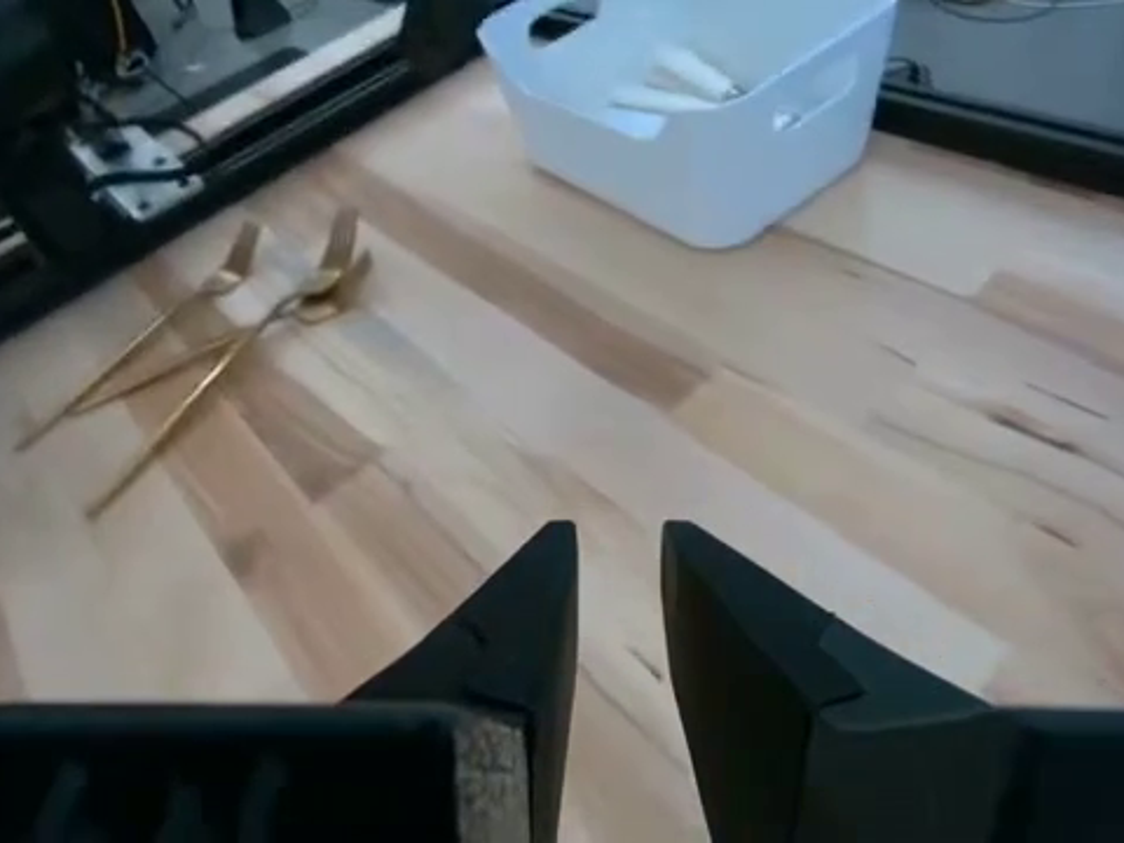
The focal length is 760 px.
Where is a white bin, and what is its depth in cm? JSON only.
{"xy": [713, 172], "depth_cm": 34.8}
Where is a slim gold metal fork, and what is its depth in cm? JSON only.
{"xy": [235, 270], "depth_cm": 48.1}
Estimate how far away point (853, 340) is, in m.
0.326
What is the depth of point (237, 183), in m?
0.539
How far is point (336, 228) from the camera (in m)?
0.478
